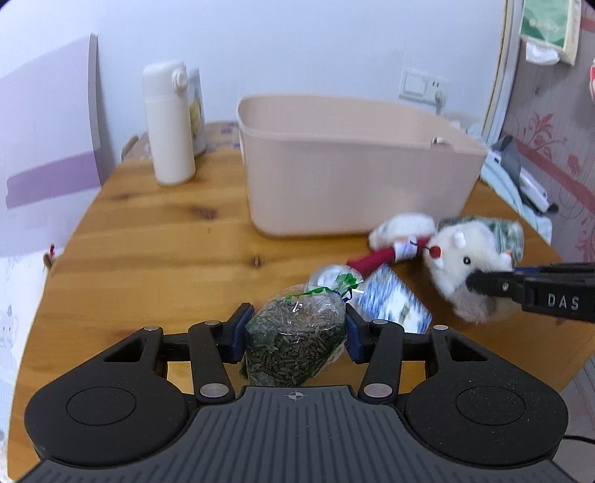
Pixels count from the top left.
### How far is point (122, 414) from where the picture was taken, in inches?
1.8

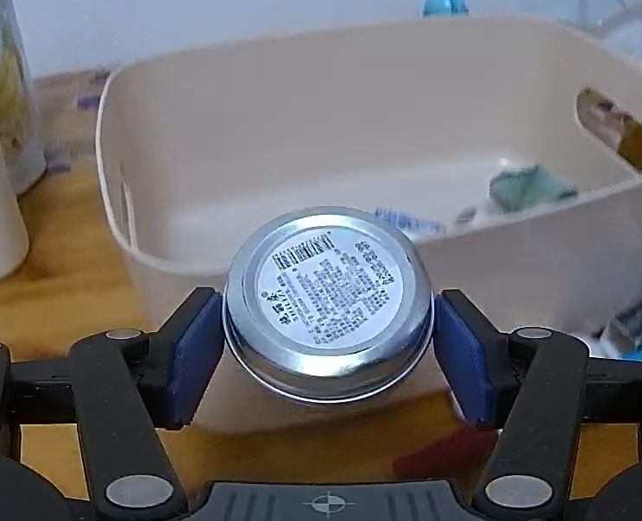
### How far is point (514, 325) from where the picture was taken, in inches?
11.1

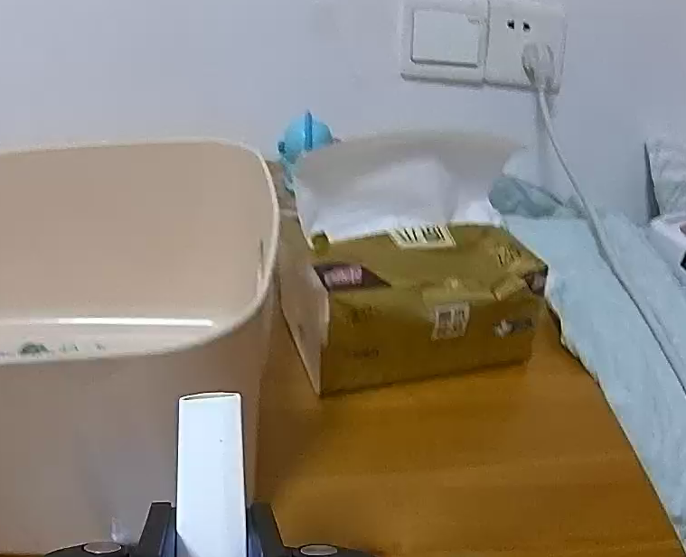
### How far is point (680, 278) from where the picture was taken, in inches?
19.8

